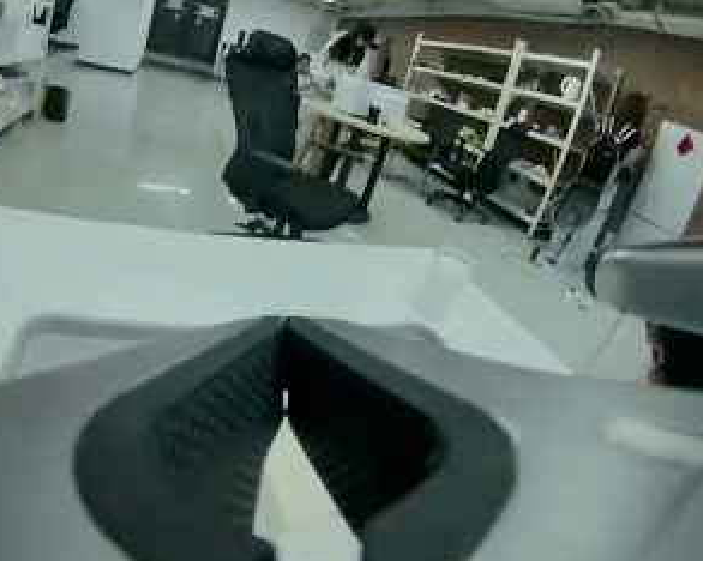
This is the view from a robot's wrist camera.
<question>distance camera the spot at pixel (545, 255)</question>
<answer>122.2 in.</answer>
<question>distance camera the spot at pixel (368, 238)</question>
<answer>95.2 in.</answer>
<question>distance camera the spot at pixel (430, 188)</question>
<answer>154.0 in.</answer>
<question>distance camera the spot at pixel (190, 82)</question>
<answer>158.5 in.</answer>
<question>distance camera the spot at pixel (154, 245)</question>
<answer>15.6 in.</answer>
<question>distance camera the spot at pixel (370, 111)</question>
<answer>80.5 in.</answer>
